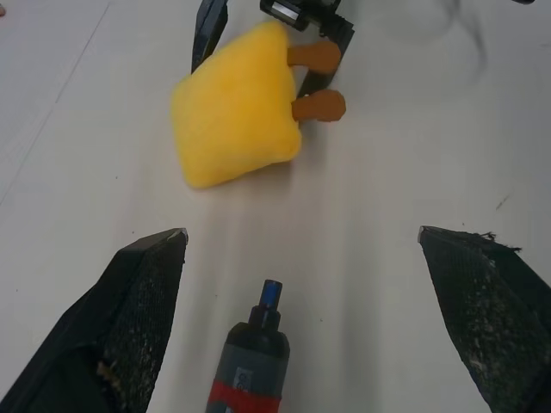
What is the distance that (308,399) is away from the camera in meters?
0.16

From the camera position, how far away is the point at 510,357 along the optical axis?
6.4 cm

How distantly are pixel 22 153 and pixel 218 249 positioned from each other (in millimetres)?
182

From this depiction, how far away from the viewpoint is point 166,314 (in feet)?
0.28

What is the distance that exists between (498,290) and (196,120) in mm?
171

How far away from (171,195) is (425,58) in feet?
0.67

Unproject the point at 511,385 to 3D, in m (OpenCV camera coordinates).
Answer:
(0.046, 0.034, 0.064)

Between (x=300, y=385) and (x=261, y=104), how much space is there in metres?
0.14

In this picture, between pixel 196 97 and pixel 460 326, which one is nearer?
pixel 460 326

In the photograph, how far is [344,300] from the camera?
181 millimetres

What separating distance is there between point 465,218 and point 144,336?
0.596 feet

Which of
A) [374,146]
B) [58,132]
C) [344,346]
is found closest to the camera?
[344,346]

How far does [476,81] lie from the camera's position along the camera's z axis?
0.23m

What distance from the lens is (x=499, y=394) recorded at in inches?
2.64

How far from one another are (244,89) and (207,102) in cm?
2.6

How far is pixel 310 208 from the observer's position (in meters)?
0.20

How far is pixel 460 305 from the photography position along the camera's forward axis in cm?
8.2

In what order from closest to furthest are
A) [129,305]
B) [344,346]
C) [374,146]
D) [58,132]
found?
1. [129,305]
2. [344,346]
3. [374,146]
4. [58,132]

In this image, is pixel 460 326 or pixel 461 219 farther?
pixel 461 219

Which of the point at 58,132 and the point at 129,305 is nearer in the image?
the point at 129,305

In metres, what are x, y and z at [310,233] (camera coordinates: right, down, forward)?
(0.022, 0.014, 0.199)

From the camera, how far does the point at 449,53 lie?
0.790 ft

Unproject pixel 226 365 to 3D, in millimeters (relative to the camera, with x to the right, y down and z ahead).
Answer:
(-20, 69, 148)
